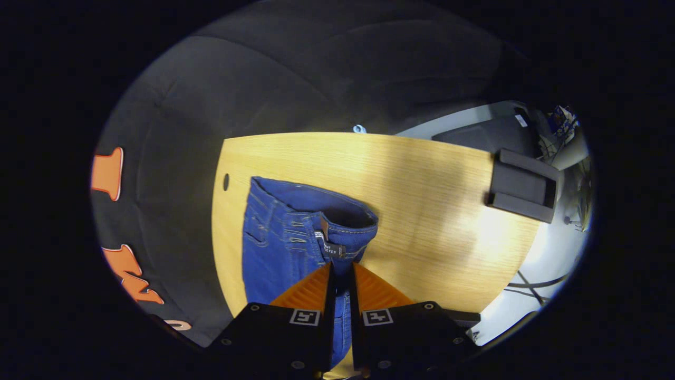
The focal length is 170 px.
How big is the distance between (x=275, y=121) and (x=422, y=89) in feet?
2.129

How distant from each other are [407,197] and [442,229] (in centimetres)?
4.8

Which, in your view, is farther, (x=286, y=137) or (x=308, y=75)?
(x=308, y=75)

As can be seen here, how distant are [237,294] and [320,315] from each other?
0.544 metres

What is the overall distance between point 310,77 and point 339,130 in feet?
1.255

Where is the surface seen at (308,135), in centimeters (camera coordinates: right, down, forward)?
(-4.2, -9.2, 22.0)

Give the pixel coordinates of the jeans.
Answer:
(321, 221)

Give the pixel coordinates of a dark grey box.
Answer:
(522, 184)

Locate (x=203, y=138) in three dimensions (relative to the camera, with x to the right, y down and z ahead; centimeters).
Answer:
(-43.2, -20.4, 38.1)

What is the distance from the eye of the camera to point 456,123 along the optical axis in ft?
2.132

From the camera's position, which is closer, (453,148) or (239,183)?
(453,148)

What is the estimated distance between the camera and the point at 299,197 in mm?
214

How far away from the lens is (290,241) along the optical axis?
7.98 inches

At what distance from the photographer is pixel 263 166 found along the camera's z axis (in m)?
0.274

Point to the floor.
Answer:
[501, 310]

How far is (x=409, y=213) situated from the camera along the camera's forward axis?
148 millimetres

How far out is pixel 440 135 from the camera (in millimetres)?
396

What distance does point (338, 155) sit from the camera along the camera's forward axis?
0.628ft

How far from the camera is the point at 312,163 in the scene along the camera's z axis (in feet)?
0.697

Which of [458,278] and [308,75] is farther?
[308,75]
